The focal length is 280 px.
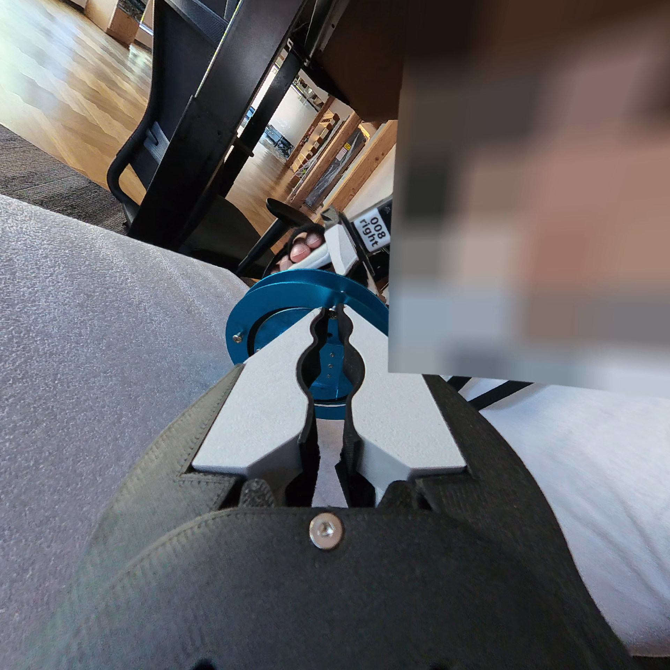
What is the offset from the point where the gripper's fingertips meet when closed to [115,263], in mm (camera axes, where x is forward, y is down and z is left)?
(65, -41, 170)

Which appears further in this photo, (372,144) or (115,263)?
(372,144)

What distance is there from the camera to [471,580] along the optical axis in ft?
0.145

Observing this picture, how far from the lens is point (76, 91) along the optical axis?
2.247 metres

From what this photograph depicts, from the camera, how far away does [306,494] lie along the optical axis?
0.184 m

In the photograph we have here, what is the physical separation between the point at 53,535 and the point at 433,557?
135 mm

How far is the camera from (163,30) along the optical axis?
742 millimetres

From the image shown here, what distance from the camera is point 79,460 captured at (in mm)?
120

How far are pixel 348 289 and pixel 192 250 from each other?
871 millimetres

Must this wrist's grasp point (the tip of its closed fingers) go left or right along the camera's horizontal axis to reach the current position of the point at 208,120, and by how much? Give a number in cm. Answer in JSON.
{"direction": "left", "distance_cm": 20.2}

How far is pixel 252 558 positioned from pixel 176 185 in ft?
1.982

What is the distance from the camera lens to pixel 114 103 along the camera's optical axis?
2.636 m

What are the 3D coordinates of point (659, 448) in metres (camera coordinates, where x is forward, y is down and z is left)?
(0.224, 0.091, -0.259)

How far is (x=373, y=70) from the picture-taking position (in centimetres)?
80.1

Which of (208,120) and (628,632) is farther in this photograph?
(208,120)

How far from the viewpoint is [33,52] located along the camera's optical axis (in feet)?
7.298

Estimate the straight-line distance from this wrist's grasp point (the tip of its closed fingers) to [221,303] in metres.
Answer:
0.169

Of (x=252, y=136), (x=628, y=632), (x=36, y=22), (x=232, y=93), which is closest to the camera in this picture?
(x=628, y=632)

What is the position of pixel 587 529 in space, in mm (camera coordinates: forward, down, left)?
(242, 167, -218)

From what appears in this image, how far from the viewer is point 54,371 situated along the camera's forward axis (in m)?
0.135

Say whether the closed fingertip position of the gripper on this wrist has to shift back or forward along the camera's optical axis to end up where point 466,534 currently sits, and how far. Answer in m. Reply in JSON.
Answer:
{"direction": "back", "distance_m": 0.103}

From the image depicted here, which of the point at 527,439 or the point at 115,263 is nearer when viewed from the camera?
the point at 115,263

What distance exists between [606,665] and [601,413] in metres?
0.298

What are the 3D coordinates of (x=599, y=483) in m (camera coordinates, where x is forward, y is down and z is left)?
(0.243, 0.128, -0.229)

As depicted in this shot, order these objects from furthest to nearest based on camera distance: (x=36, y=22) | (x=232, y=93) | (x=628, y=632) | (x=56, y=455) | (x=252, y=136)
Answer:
1. (x=36, y=22)
2. (x=252, y=136)
3. (x=232, y=93)
4. (x=628, y=632)
5. (x=56, y=455)

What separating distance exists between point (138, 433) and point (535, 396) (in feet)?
1.135

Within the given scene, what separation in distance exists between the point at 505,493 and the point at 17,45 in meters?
3.917
